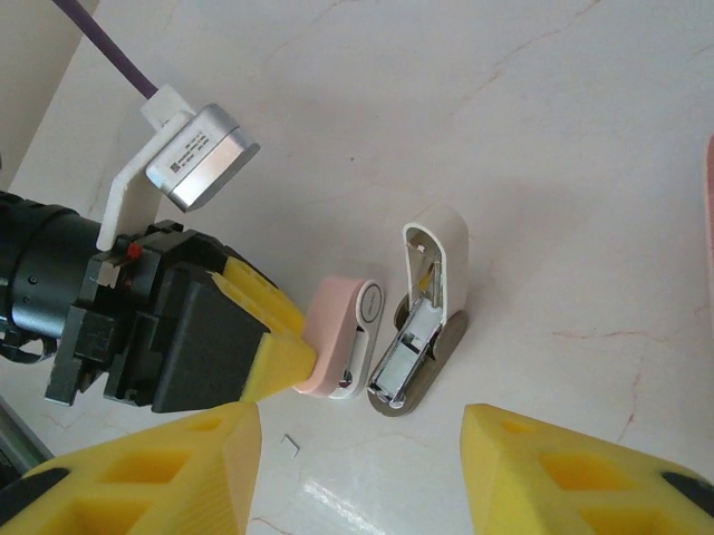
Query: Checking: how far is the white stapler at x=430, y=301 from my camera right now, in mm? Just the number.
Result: 208
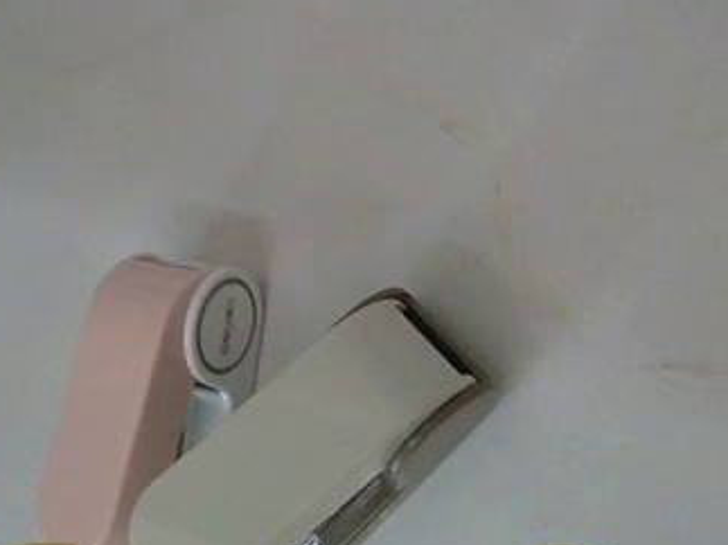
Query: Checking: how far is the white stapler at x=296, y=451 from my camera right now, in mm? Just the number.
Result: 150
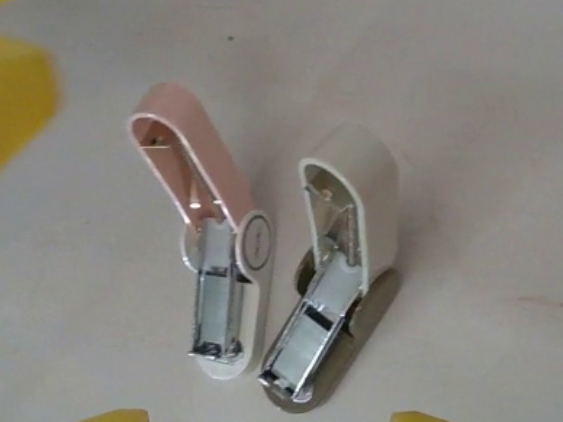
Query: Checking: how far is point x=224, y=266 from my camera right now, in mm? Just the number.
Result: 212
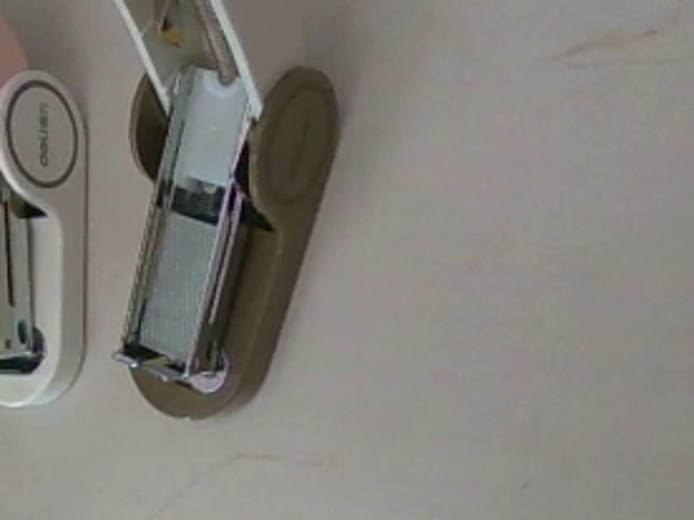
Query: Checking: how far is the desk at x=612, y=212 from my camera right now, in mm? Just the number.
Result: 159
